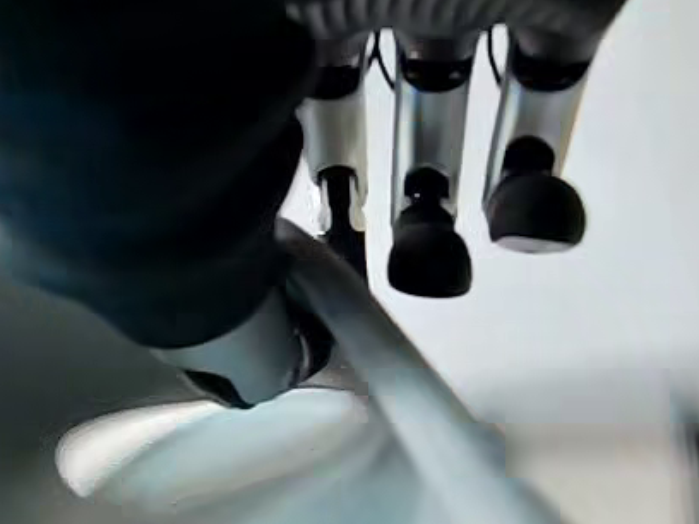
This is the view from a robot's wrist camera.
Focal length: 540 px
* **camera range to point column 403, row 38 (centimeters):** 10.5
* **farther target (point column 341, row 365, point column 107, row 341):** point column 107, row 341
* **point column 33, row 381 depth value (centimeters):** 12.0
* **point column 134, row 387 depth estimate (centimeters):** 13.9
* **dist point column 134, row 387 to point column 33, row 381 (centimeters):** 2.5
* **point column 60, row 329 depth value (centimeters):** 12.2
* **point column 334, row 360 z distance from camera (centimeters):** 10.7
